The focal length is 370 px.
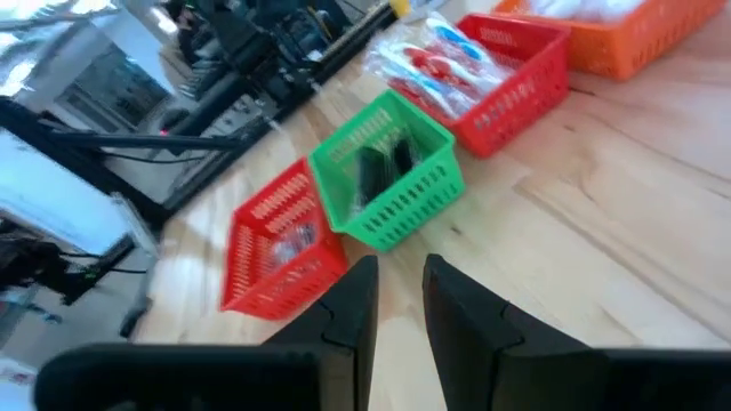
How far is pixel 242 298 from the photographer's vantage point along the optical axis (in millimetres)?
308

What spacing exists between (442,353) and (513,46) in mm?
338

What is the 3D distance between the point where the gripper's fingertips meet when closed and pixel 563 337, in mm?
53

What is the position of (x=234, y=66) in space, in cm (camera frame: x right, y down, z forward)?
(-23.2, -24.7, 65.0)

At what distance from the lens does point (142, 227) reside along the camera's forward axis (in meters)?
0.690

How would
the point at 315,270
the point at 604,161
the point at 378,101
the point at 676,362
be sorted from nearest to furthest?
1. the point at 676,362
2. the point at 604,161
3. the point at 315,270
4. the point at 378,101

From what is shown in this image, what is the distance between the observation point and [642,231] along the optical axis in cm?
20.7

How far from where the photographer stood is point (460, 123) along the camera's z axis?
283 millimetres

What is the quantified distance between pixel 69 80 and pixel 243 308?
4443mm

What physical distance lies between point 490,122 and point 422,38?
0.461 feet

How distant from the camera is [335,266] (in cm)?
31.7

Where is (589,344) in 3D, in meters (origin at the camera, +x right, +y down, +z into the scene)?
(0.114, 0.070, 0.187)

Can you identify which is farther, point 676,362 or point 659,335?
point 659,335

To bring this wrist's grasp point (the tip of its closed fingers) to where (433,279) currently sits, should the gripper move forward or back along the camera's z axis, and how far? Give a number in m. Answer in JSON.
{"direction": "back", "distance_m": 0.020}

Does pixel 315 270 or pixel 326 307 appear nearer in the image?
pixel 326 307

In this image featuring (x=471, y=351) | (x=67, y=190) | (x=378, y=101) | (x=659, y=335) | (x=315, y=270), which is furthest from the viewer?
(x=67, y=190)

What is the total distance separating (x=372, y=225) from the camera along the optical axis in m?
0.287

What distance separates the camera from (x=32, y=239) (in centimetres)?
71.6

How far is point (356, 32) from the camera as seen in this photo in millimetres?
725

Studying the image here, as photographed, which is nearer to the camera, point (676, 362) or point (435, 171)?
point (676, 362)

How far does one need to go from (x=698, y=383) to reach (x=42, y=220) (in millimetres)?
4750

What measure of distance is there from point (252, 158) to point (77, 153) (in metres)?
0.306

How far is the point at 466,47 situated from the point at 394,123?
0.102m

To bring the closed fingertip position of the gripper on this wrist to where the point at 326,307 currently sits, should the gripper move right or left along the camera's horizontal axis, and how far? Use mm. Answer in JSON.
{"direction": "left", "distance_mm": 18}

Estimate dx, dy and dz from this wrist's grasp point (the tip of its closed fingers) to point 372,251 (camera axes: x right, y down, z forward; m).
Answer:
(-0.005, 0.021, 0.219)

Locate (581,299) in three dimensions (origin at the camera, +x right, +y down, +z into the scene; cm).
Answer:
(11.9, 5.1, 20.3)

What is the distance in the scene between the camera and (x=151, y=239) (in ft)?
2.262
